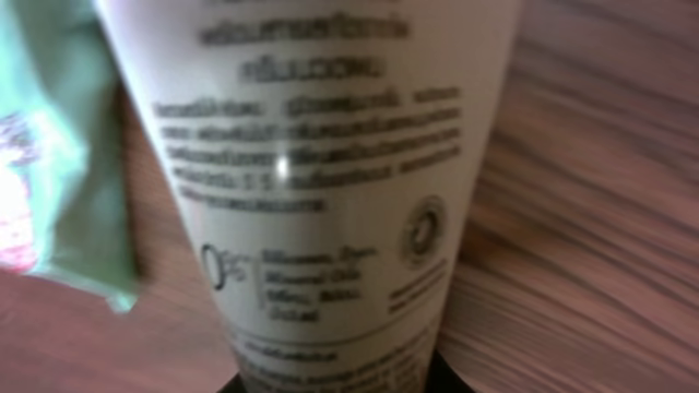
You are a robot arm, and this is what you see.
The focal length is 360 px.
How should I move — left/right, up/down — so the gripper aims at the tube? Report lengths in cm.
1.0 centimetres to the left and 6.3 centimetres up.
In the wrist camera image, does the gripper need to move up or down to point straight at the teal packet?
Up, toward the teal packet.
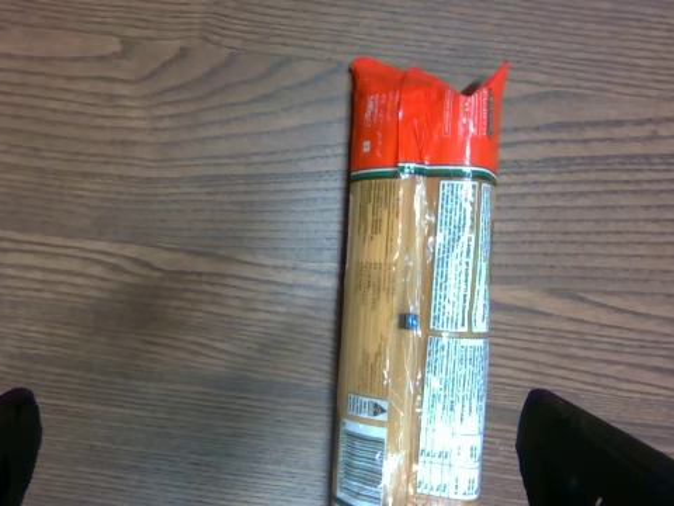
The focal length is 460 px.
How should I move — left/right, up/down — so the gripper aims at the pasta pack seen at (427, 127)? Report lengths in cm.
8.0 centimetres to the right and 2.8 centimetres up.
